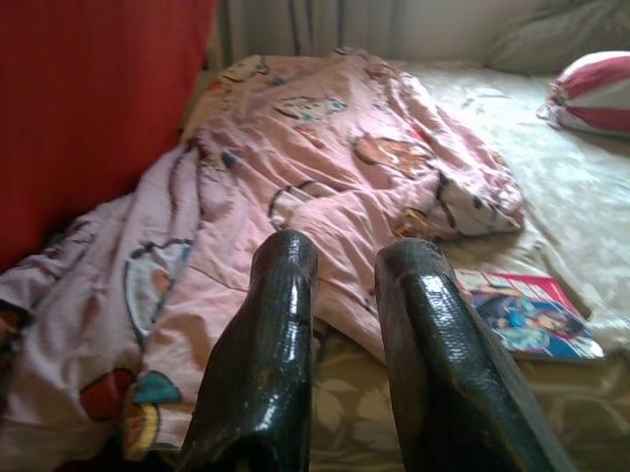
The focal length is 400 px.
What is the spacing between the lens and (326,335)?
48.5cm

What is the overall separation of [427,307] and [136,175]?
2.296 feet

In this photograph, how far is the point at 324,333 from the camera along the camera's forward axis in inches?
18.79

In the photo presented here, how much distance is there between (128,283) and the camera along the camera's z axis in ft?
1.563

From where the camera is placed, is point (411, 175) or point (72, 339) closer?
point (72, 339)

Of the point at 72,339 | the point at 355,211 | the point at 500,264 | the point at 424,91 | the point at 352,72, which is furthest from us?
the point at 352,72

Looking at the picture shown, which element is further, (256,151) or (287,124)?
(287,124)

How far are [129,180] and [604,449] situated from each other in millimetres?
772

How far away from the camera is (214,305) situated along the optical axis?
49.7 centimetres

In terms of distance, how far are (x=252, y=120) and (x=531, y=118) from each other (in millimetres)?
788

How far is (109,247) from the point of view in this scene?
512 mm

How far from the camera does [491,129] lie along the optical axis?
1066 millimetres

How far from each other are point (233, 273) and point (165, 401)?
0.192 meters

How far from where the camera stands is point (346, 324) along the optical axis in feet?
1.500

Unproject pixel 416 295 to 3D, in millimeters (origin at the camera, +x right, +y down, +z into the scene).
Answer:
(17, 10, 71)

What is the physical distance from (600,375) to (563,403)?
63mm

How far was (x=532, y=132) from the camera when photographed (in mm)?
1058

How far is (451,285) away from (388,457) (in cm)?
49.9

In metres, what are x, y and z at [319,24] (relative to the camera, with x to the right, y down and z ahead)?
(-0.004, -0.816, 1.501)

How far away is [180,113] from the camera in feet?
2.628

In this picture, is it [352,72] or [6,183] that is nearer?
[6,183]

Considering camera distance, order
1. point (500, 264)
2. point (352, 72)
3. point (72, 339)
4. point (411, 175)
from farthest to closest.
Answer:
point (352, 72) > point (411, 175) > point (500, 264) > point (72, 339)

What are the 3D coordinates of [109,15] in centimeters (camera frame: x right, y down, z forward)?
(-23.5, -25.0, 44.0)
